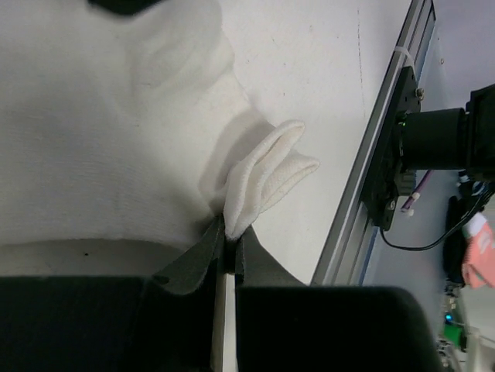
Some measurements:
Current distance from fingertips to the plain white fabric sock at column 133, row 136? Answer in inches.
about 2.5 inches

